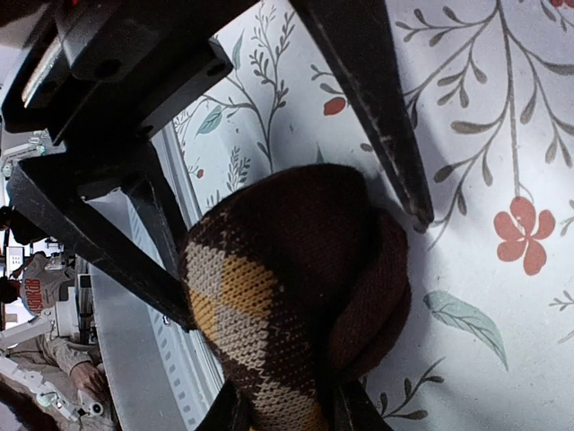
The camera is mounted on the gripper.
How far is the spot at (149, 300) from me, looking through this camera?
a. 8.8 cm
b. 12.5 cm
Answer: a. 8.8 cm
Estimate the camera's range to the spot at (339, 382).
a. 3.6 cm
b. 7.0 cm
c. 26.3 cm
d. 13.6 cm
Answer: b. 7.0 cm
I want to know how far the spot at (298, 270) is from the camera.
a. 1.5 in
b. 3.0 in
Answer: b. 3.0 in
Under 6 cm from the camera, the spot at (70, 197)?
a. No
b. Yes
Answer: a. No
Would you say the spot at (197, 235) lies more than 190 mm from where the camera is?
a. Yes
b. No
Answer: b. No
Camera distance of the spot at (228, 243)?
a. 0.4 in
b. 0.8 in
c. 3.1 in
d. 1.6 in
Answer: c. 3.1 in
